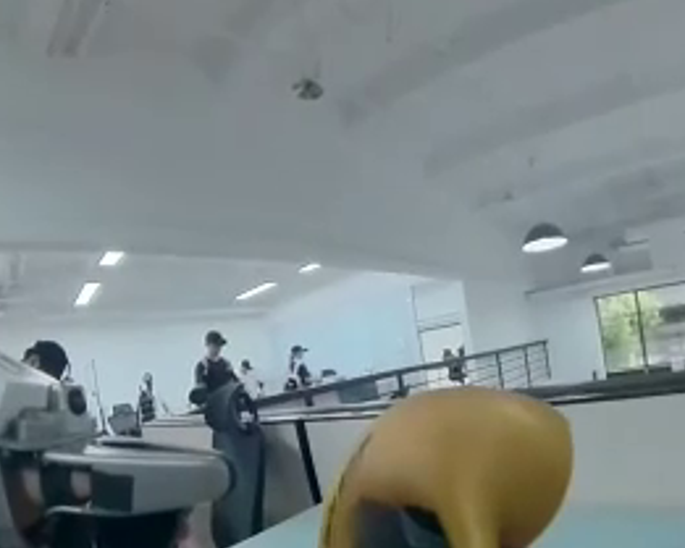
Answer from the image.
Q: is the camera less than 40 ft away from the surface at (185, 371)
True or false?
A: true
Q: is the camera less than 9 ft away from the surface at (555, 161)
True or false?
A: false
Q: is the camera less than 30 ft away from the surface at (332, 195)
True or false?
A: true
